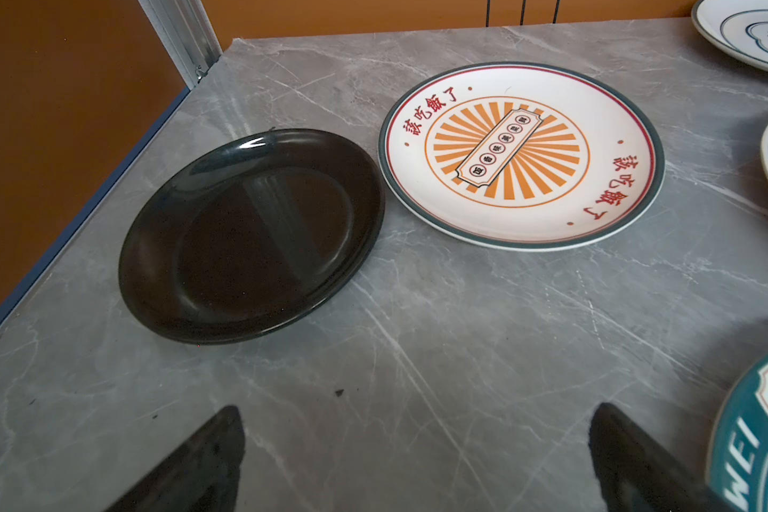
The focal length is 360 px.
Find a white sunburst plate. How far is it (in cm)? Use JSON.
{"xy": [522, 156], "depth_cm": 24.3}
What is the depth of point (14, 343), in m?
0.189
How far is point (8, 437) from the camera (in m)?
0.160
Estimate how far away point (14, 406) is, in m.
0.169
